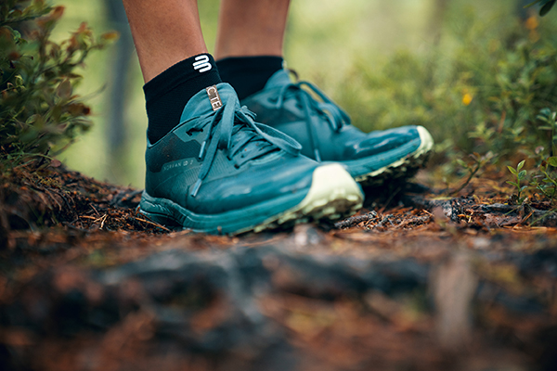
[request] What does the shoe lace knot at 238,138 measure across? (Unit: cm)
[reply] about 10.5 centimetres
